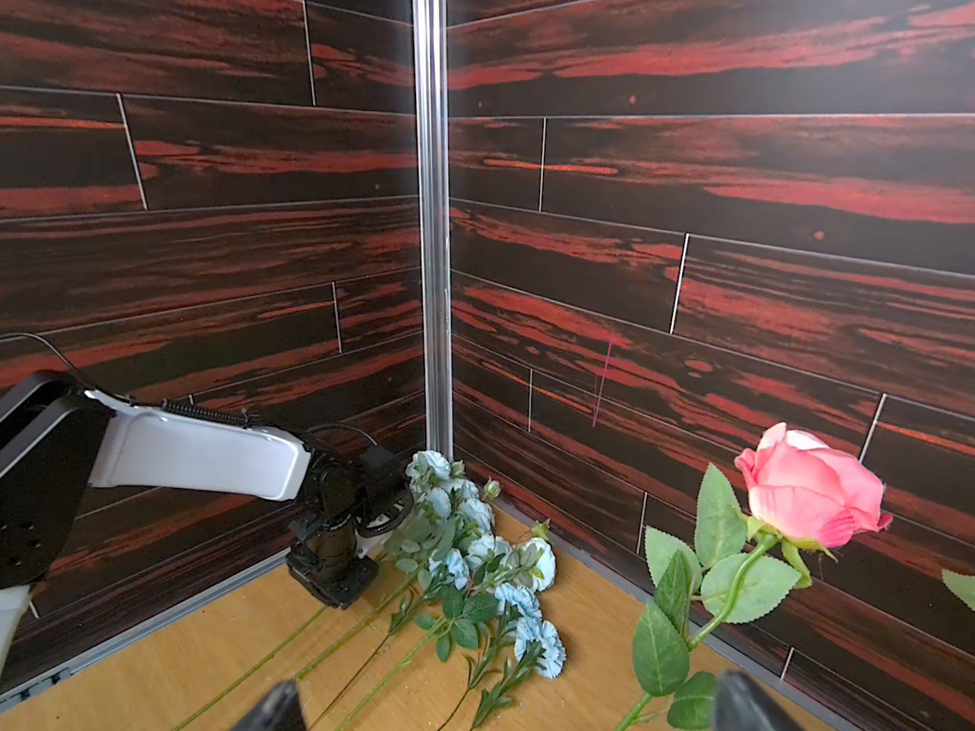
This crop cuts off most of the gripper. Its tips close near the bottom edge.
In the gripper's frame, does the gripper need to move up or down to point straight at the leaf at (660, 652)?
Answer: down
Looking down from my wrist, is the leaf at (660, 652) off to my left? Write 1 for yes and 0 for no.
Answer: 0
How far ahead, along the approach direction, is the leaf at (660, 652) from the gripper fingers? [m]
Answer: 0.153
